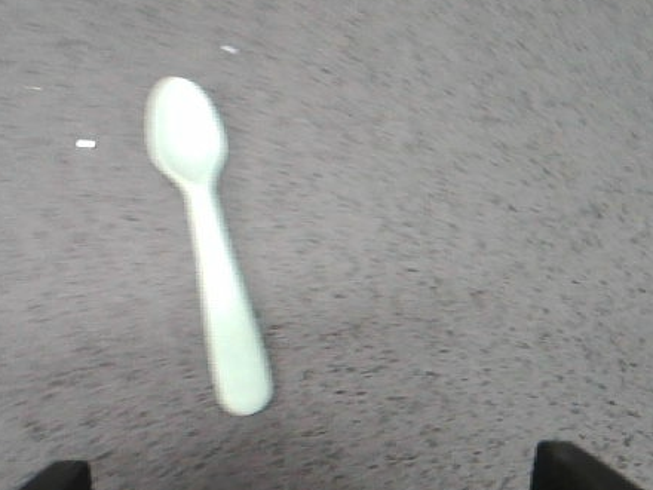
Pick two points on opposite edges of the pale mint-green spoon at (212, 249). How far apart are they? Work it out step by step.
True size ≈ 16.0 cm
Endpoints: (170, 77), (253, 411)
Size in pixels = √((253 − 170)² + (411 − 77)²) = 344 px
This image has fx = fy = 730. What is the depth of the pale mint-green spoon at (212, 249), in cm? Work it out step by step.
Depth = focal length × true size / size in pixels = 730 × 16.0 / 344 = 34.0 cm
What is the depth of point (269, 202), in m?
0.342
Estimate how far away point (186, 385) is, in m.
0.311
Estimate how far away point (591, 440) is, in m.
0.323
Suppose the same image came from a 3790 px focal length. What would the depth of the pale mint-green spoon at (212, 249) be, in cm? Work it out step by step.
Depth = focal length × true size / size in pixels = 3790 × 16.0 / 344 = 176.3 cm
